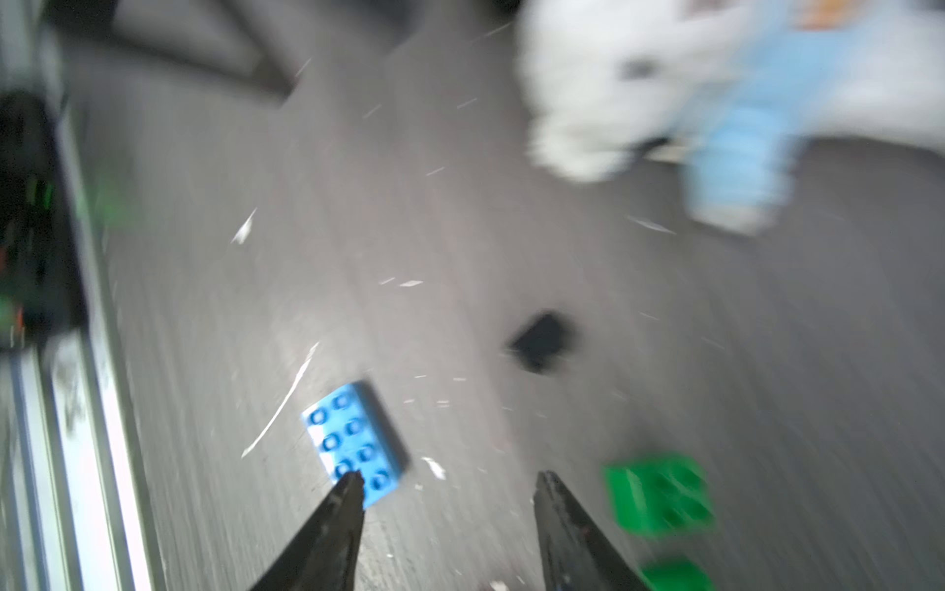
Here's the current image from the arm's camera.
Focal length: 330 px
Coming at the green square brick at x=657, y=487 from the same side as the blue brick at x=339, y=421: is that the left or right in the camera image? left
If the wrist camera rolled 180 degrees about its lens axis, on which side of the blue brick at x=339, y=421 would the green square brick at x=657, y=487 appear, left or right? left
